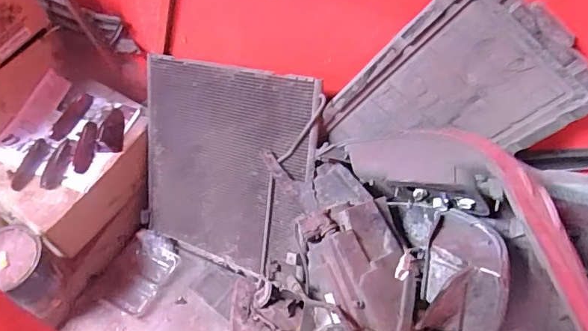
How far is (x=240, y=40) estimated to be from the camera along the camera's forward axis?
123.1cm

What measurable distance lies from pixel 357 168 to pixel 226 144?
0.378 metres

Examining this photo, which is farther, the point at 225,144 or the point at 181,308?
the point at 181,308

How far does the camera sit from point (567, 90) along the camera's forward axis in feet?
2.791

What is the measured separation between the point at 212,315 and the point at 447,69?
901mm

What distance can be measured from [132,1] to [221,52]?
0.274m

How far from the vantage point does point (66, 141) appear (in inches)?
51.73

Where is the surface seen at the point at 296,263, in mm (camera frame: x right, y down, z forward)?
(7, 232, 1122)

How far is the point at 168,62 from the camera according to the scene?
4.048ft

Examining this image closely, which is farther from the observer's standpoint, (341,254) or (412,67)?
(412,67)

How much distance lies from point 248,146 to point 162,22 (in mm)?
441

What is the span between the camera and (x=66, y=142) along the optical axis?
1.313 meters

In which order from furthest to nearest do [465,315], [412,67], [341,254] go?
[412,67], [341,254], [465,315]

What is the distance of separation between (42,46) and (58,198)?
43.7 centimetres

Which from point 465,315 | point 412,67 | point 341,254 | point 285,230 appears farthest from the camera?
point 285,230

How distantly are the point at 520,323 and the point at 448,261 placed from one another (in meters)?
0.164

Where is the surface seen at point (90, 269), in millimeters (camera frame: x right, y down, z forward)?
(-586, 299, 1327)

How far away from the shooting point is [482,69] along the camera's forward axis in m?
0.884

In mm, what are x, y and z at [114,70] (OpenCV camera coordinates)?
(-572, -301, 1470)

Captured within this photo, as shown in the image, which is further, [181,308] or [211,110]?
[181,308]

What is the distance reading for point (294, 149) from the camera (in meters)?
1.072

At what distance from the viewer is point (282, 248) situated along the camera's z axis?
1149 mm

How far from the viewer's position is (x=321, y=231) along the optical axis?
0.859 metres
